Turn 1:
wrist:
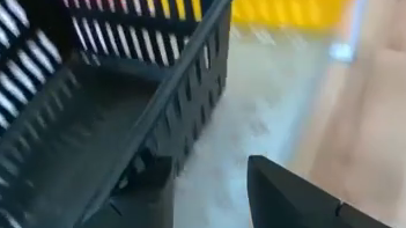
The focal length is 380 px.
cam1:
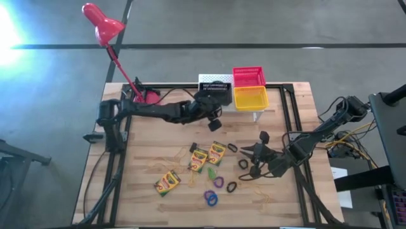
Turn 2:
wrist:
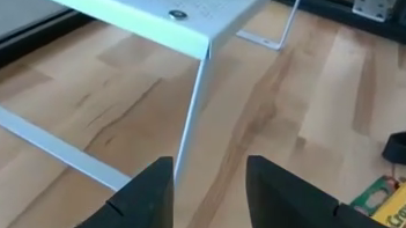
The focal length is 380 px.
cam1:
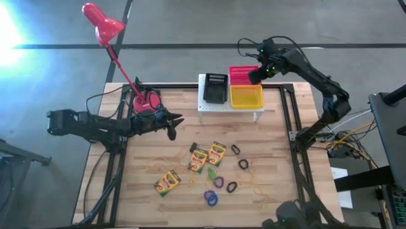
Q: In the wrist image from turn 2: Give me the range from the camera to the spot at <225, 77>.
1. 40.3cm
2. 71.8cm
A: 1. 40.3cm
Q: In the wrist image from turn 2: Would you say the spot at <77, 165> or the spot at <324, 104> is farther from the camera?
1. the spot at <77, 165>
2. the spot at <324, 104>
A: 2. the spot at <324, 104>
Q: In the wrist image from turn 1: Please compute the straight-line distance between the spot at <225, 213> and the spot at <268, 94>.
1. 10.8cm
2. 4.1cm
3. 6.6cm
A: 1. 10.8cm
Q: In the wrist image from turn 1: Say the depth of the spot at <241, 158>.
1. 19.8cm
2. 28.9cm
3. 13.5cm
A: 2. 28.9cm
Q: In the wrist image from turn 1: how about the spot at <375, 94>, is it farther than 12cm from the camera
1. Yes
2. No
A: 1. Yes
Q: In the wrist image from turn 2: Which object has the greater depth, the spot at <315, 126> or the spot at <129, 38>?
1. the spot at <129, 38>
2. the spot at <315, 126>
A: 1. the spot at <129, 38>
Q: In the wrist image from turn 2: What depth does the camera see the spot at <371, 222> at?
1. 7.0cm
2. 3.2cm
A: 1. 7.0cm
